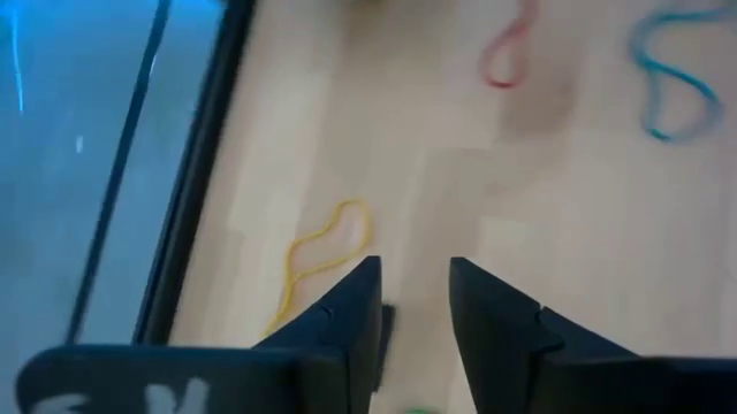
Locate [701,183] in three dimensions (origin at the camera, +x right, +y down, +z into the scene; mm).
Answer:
(200, -17, 223)

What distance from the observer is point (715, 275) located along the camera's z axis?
213 millimetres

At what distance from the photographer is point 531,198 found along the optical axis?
0.823ft

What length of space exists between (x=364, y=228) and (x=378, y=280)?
0.194 m

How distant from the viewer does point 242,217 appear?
316 mm

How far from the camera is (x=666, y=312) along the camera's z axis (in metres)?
0.217

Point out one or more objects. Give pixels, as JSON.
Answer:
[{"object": "yellow band", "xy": [317, 253]}]

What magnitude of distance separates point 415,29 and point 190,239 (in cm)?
26.0

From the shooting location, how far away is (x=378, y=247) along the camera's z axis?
277 millimetres

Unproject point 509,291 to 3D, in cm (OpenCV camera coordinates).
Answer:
(3.0, 1.8, 8.2)

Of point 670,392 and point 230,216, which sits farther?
point 230,216

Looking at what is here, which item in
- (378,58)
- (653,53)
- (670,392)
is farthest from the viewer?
(378,58)

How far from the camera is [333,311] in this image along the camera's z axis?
7.1 cm

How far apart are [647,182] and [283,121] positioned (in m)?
0.271

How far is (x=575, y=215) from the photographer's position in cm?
24.1

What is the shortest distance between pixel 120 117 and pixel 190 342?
0.273 meters

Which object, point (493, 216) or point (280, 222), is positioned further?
point (280, 222)

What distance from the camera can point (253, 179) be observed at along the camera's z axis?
1.050 feet
